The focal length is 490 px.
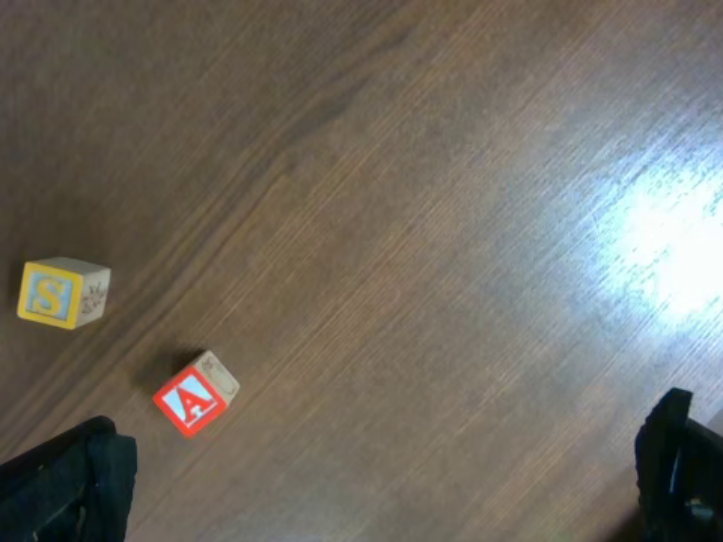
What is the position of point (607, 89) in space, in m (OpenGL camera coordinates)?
(0.141, 0.104, -0.278)

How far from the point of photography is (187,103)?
0.896 feet

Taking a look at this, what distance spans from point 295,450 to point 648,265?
24.1 cm

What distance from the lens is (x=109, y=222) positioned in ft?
0.92

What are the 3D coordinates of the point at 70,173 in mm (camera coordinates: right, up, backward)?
(-166, 55, -276)

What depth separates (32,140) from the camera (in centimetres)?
27.4

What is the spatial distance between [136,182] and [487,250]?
0.21m

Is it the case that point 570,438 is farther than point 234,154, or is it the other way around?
point 570,438

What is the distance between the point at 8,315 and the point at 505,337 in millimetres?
295

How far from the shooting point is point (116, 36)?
0.27 m

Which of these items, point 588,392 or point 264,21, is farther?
point 588,392

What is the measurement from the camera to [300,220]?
283mm

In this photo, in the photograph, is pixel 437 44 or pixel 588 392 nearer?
pixel 437 44

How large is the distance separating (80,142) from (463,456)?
0.29 metres

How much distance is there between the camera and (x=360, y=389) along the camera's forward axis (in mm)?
296

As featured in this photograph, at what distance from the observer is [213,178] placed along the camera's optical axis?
10.95 inches

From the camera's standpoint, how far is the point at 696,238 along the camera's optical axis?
0.29 meters

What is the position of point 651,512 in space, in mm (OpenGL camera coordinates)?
(53, -44, -88)

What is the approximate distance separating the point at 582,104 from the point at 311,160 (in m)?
0.16

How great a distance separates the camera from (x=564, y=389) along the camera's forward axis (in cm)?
30.0

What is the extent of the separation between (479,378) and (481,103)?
0.16 m
